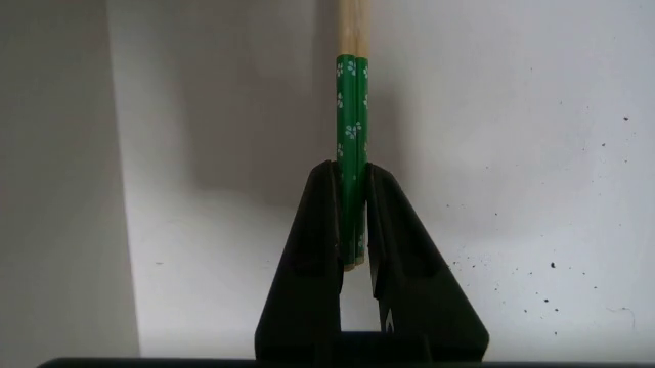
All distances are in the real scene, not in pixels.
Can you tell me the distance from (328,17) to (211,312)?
0.502ft

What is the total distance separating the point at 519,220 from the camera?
167mm

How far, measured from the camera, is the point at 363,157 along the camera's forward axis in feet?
0.41

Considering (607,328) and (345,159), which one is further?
(607,328)

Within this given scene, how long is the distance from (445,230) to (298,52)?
0.11 meters

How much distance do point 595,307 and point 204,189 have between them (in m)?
0.21

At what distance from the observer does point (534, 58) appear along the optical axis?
154mm

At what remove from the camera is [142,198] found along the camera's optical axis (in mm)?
155

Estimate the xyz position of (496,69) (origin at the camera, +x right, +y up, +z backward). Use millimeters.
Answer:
(80, 53, -155)

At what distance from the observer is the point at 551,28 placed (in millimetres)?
150

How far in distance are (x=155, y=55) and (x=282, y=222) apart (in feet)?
0.31

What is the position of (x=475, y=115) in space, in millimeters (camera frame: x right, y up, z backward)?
(71, 32, -160)

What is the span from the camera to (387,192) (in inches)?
4.36

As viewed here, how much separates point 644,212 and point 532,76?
0.09 m

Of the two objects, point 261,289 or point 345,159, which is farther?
point 261,289

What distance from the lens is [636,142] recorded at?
0.16 m

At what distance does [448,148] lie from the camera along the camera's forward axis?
16.2 cm

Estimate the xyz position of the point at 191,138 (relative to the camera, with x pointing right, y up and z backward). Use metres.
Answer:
(-0.063, 0.021, -0.156)

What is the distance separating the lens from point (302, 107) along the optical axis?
0.517 ft

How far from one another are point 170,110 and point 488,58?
0.15m
